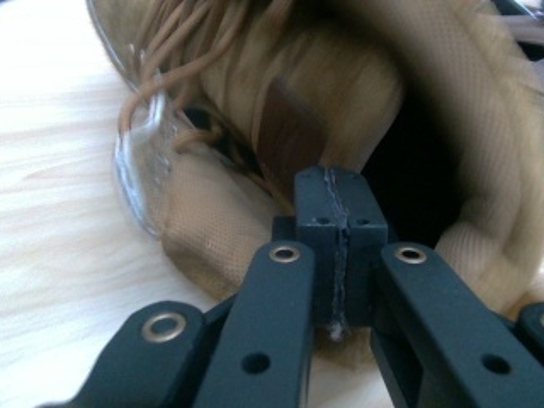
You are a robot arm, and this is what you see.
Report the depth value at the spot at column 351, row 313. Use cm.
Estimated at 8.5 cm.
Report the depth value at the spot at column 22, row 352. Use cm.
Estimated at 17.6 cm.
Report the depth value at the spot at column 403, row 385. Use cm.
Estimated at 6.7 cm.
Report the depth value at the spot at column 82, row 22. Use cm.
Estimated at 32.0 cm.
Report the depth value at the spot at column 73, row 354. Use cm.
Estimated at 17.7 cm.
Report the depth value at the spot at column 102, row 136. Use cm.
Estimated at 25.2 cm.
